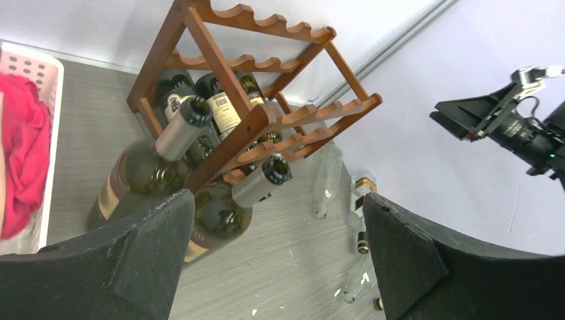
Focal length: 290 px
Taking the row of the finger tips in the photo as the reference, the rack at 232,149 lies above it.
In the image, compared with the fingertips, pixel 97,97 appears higher.
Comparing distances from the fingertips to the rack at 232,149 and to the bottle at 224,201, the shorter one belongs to the bottle.
